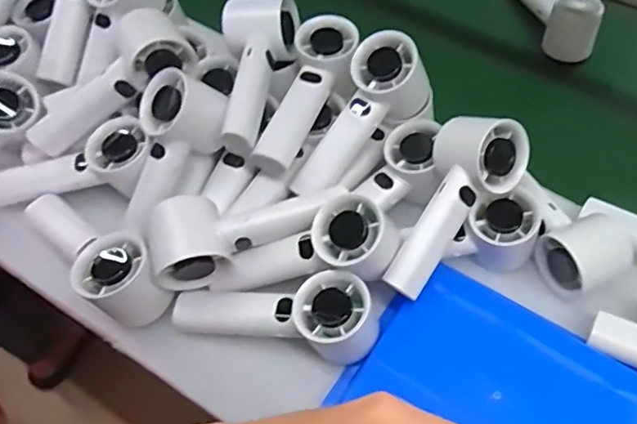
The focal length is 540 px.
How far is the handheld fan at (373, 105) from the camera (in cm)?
47.4
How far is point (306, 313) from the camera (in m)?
0.389
